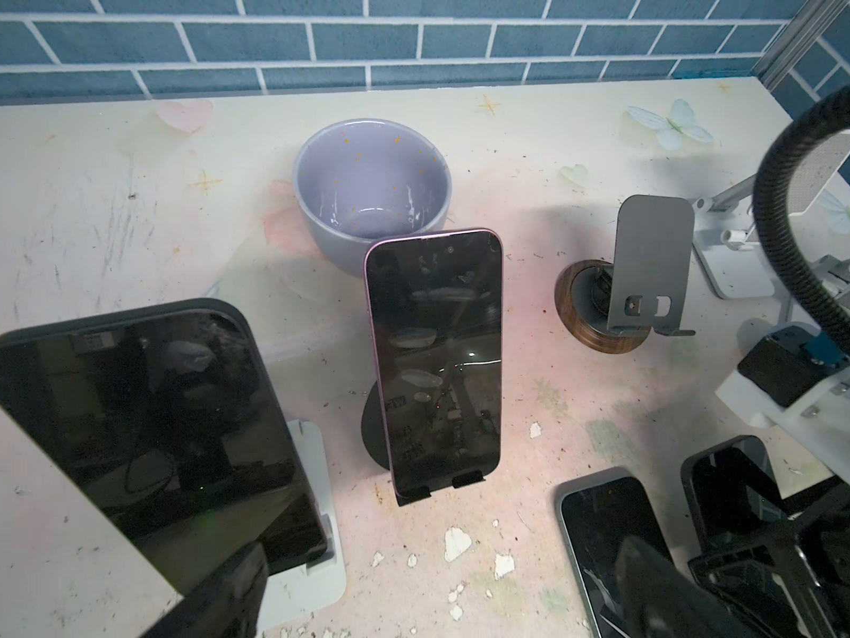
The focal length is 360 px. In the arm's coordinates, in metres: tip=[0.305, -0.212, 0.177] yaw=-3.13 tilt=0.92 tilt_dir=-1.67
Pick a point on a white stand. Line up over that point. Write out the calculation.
White stand: pixel (306, 588)
Going straight down, the gripper lands at: (398, 542)
Error right in the picture ≈ -0.057 m
Error up in the picture ≈ -0.023 m
Picture right, in the arm's axes = (cos(yaw), sin(yaw)) = (cos(-3.13), sin(-3.13)) = (-1.000, -0.012)
Picture up, in the arm's axes = (-sin(yaw), cos(yaw)) = (0.012, -1.000)
Move = error right × picture right + error up × picture up = -0.057 × (-1.000, -0.012) + (-0.023) × (0.012, -1.000) = (0.057, 0.024) m
Goal = tip + move = (0.305, -0.212) + (0.057, 0.024) = (0.362, -0.188) m
Length of the move = √(0.057² + 0.024²) = 0.062 m
Lined up already (within 0.02 m)? 0.062 ≥ 0.02, so no
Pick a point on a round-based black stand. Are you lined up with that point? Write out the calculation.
Round-based black stand: pixel (373, 435)
Going straight down, the gripper lands at: (398, 542)
Error right in the picture ≈ -0.022 m
Error up in the picture ≈ 0.067 m
Picture right, in the arm's axes = (cos(yaw), sin(yaw)) = (cos(-3.13), sin(-3.13)) = (-1.000, -0.012)
Picture up, in the arm's axes = (-sin(yaw), cos(yaw)) = (0.012, -1.000)
Move = error right × picture right + error up × picture up = -0.022 × (-1.000, -0.012) + 0.067 × (0.012, -1.000) = (0.023, -0.067) m
Goal = tip + move = (0.305, -0.212) + (0.023, -0.067) = (0.328, -0.279) m
Length of the move = √(0.023² + (-0.067)²) = 0.071 m
Lined up (within 0.02 m)? 0.071 ≥ 0.02, so no
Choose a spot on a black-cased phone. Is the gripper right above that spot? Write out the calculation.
Black-cased phone: pixel (433, 277)
Going straight down, the gripper lands at: (398, 542)
Error right in the picture ≈ 0.004 m
Error up in the picture ≈ 0.110 m
Picture right, in the arm's axes = (cos(yaw), sin(yaw)) = (cos(-3.13), sin(-3.13)) = (-1.000, -0.012)
Picture up, in the arm's axes = (-sin(yaw), cos(yaw)) = (0.012, -1.000)
Move = error right × picture right + error up × picture up = 0.004 × (-1.000, -0.012) + 0.110 × (0.012, -1.000) = (-0.003, -0.110) m
Goal = tip + move = (0.305, -0.212) + (-0.003, -0.110) = (0.302, -0.322) m
Length of the move = √((-0.003)² + (-0.110)²) = 0.110 m
Lined up (within 0.02 m)? 0.110 ≥ 0.02, so no
